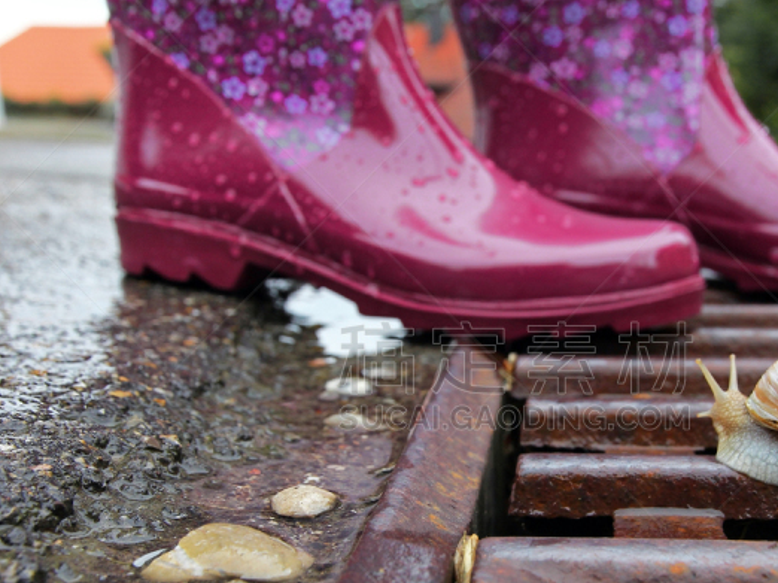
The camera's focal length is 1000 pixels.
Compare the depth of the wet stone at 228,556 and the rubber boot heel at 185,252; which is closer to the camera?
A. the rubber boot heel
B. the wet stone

B

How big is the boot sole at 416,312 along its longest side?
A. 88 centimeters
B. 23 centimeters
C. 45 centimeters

B

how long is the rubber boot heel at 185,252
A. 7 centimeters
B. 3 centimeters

A

